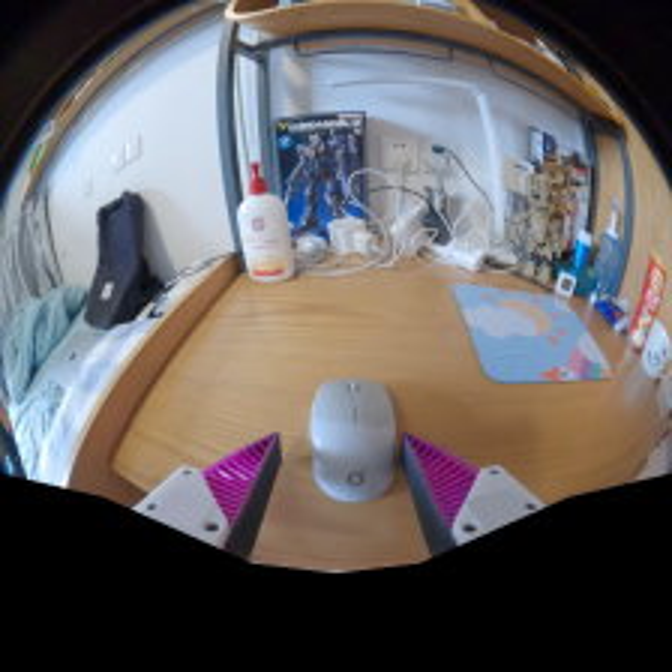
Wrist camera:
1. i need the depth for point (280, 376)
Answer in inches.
About 10.5 inches.
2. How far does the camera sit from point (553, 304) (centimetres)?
It's roughly 34.8 centimetres from the lens.
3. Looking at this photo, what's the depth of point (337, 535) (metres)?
0.142 metres, roughly.
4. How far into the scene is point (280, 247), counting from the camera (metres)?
About 0.393 metres.
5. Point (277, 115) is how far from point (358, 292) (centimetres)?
That's roughly 49.1 centimetres.
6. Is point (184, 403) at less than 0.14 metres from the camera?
No
